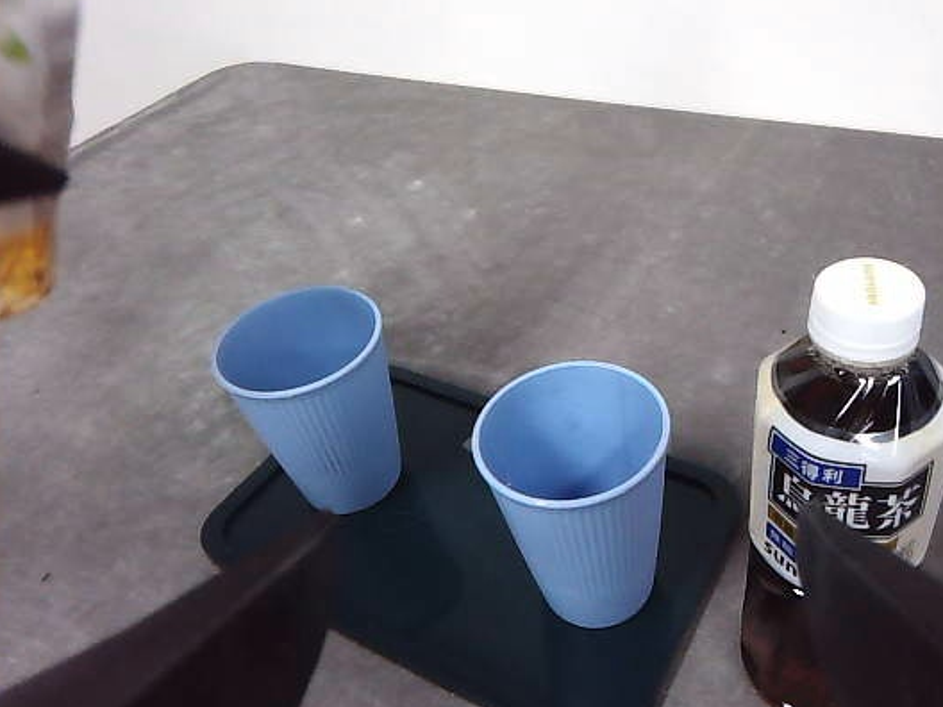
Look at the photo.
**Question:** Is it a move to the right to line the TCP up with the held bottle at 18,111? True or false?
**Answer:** false

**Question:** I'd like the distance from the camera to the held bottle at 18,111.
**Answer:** 8.4 in

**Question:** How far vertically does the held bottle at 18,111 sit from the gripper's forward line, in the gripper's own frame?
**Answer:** up: 2.0 in

